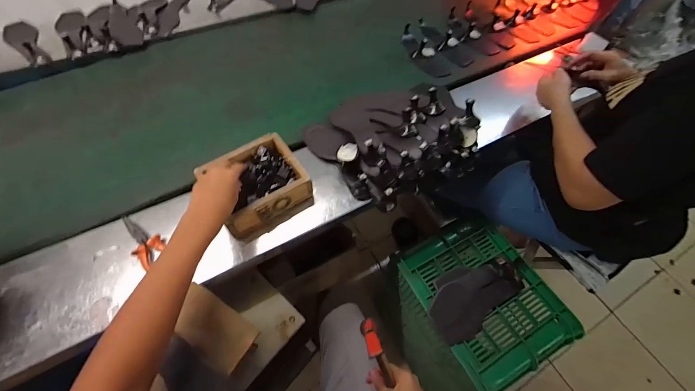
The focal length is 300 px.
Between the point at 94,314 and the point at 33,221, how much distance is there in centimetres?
30.6

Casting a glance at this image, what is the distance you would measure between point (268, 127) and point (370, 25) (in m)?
0.572

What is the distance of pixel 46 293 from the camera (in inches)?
20.08

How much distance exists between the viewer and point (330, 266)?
109.2 centimetres

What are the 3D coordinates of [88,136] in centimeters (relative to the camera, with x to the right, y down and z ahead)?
(-64.3, -14.7, 73.5)

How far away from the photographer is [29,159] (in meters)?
0.699

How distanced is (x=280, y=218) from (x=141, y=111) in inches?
19.63

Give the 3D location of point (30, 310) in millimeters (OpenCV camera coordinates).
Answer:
(-525, 191, 491)

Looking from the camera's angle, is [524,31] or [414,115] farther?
[524,31]

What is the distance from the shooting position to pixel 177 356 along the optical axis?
43.0cm

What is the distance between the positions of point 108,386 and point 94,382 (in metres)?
0.016

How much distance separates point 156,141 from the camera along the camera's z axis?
2.421ft

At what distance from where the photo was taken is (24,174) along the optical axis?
0.671 metres

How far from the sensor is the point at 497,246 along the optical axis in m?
0.824

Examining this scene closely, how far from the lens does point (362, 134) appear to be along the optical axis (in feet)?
2.151

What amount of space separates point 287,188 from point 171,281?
0.256 meters

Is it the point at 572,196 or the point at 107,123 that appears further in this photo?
the point at 107,123

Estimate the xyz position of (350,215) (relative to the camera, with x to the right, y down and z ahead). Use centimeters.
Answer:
(0.6, 4.4, 64.5)

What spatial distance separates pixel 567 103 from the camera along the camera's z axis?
0.643 meters

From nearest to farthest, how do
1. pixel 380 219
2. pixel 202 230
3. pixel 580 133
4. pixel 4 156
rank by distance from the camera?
pixel 202 230, pixel 580 133, pixel 4 156, pixel 380 219

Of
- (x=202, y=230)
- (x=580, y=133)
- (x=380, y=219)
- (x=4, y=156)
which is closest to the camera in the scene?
(x=202, y=230)

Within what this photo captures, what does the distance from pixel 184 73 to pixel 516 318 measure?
3.502ft
